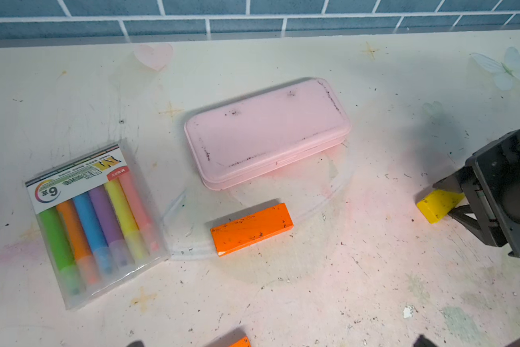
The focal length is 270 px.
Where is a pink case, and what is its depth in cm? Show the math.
Position in the image: (264, 132)
Edge pixels: (194, 157), (340, 104)
Size in the image = sqrt((340 - 194)**2 + (157 - 104)**2) = 155 px
Actual size ~ 19.4 cm
Distance = focal length * actual size / size in the image = 270 * 19.4 / 155 = 33.8 cm
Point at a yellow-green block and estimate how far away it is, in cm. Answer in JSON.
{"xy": [440, 202], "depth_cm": 33.0}
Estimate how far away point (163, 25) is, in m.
0.408
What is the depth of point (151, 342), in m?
0.259
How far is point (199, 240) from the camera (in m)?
0.298
